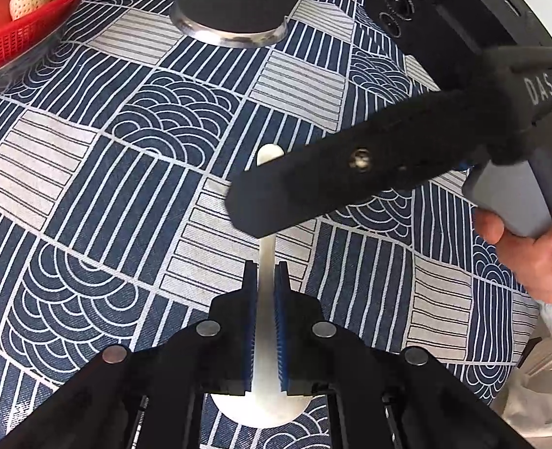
Comparing how far the spot at 32,326 and the spot at 333,156 are from the camera, the nearer is the spot at 333,156.
The spot at 379,213 has a depth from the camera of 20 centimeters.
As for the spot at 181,38 and the spot at 135,203, the farther away is the spot at 181,38.
The distance between the lens and the spot at 281,344 is 8 centimeters.
The spot at 374,11 has a depth from the camera of 13 centimeters.
The Euclidean distance from the spot at 181,38 to the spot at 379,213 measures 21 centimeters.
The actual distance between the spot at 281,344 and the spot at 135,203 is close to 12 centimeters.
